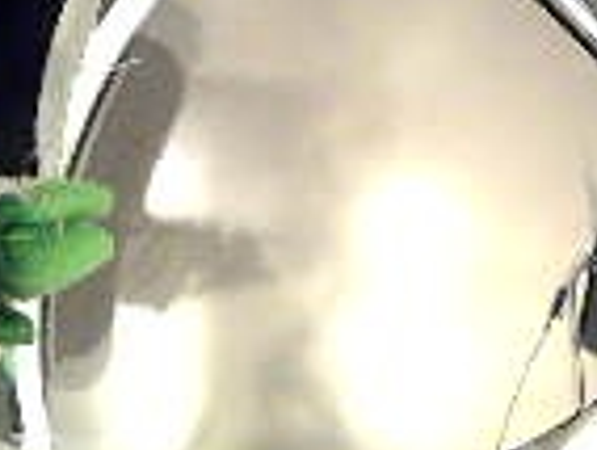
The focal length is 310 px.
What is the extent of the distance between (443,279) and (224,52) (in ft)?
1.188

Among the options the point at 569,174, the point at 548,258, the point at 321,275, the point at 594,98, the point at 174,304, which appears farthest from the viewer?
the point at 594,98

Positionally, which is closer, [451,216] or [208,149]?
[208,149]

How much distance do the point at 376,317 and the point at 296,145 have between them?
0.667 ft

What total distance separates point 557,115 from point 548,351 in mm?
477

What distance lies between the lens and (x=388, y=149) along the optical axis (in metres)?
0.358

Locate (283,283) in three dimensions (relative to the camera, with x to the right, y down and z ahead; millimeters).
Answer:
(-16, 57, 320)

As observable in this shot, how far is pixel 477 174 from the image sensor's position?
391 mm

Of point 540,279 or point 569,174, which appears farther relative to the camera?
point 569,174

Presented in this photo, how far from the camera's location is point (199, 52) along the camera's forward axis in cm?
31.3

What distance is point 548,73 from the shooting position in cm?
46.7

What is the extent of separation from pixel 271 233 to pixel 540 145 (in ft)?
1.602

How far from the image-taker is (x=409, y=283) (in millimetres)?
351

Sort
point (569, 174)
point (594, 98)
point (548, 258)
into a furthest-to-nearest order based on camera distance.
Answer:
point (594, 98), point (569, 174), point (548, 258)

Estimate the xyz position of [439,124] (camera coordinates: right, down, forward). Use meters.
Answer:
(0.180, -0.138, 0.381)

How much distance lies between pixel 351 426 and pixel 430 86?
0.439 meters

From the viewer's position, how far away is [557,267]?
42.4cm

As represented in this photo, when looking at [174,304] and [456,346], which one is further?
[456,346]

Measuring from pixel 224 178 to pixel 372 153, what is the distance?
0.529 feet

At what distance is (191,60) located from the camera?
1.021 feet

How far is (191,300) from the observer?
29.9 centimetres

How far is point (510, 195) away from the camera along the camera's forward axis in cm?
40.7

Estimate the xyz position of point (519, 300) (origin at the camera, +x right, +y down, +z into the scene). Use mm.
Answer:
(326, 125, 394)
